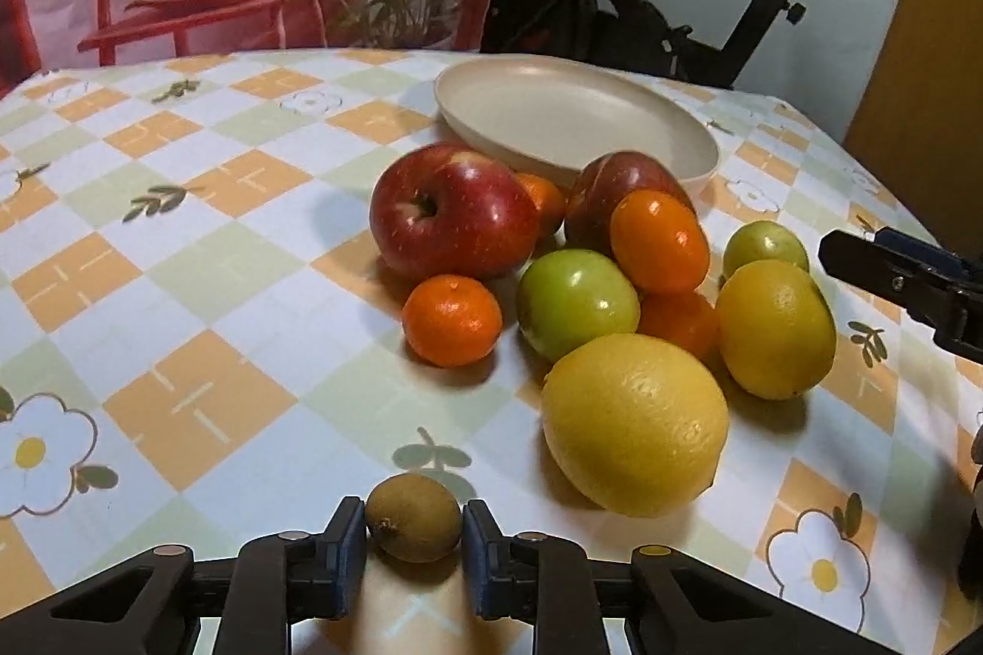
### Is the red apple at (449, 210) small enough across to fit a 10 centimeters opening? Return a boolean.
true

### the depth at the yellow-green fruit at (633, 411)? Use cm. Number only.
15

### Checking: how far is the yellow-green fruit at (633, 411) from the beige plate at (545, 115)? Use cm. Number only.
29

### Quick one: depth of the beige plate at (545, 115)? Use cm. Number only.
37

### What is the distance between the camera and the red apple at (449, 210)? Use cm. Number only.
21

